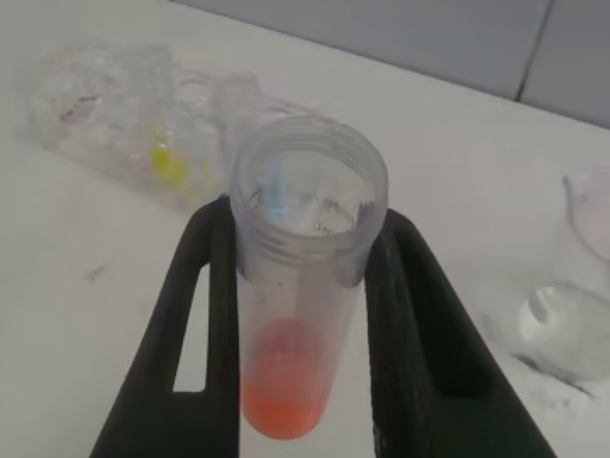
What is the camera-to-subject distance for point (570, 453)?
31.5cm

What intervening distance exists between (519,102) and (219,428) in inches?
19.84

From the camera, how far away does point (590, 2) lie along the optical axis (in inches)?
17.10

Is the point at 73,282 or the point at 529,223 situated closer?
the point at 73,282

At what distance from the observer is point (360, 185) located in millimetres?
121

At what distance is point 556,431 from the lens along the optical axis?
32.2 centimetres

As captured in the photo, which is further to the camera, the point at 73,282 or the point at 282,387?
the point at 73,282

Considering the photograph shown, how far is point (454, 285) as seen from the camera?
1.270ft

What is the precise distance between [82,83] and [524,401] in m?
0.461

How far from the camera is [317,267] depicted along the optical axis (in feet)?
0.366

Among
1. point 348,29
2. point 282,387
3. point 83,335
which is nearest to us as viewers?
point 282,387

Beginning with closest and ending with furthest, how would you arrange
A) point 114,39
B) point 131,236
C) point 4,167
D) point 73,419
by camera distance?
point 73,419 → point 131,236 → point 4,167 → point 114,39

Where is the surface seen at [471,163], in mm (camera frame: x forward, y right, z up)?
(464, 135, 53)

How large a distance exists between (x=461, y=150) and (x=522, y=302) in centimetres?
15.1

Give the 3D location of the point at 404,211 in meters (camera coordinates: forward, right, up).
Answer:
(0.432, 0.075, 0.013)

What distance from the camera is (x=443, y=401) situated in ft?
0.257

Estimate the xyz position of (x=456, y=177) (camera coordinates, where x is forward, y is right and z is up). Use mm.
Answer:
(454, 120, 41)

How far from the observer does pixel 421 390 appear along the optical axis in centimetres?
8.0

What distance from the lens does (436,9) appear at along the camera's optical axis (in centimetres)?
49.6

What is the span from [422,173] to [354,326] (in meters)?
0.155

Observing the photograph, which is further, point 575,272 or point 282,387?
point 575,272

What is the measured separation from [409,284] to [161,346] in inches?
1.78

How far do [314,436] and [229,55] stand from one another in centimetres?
40.3
